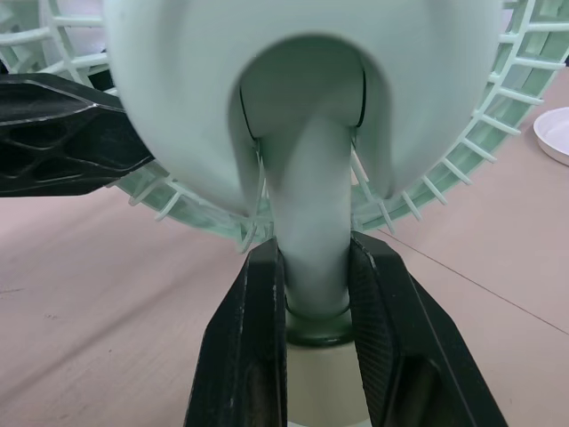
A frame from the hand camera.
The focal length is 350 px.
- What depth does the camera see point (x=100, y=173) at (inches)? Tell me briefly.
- 3.0 in, roughly.
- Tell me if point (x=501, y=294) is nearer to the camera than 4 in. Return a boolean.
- False
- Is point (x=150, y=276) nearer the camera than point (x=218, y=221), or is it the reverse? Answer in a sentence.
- Point (x=218, y=221) is closest.
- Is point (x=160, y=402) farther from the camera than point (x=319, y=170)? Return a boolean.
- True
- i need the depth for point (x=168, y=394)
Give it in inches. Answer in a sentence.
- That's 7.3 in.
